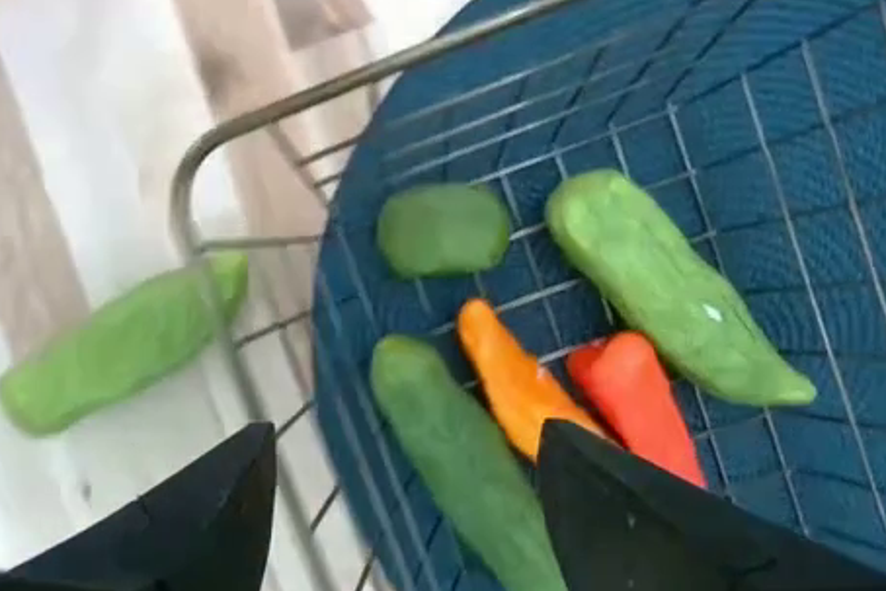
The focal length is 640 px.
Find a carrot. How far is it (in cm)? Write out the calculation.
Pixel: (525, 394)
Edge pixels: (492, 409), (540, 366)
Apparent span = sqrt((540 - 492)**2 + (409 - 366)**2) = 64 px
True span ~ 2.9 cm
Distance = focal length * true span / apparent span = 640 * 2.9 / 64 = 29.0 cm
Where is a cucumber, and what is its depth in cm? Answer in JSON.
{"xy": [447, 433], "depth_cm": 25.6}
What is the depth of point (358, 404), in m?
0.298
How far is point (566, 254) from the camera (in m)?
0.264
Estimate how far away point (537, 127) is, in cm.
28.0
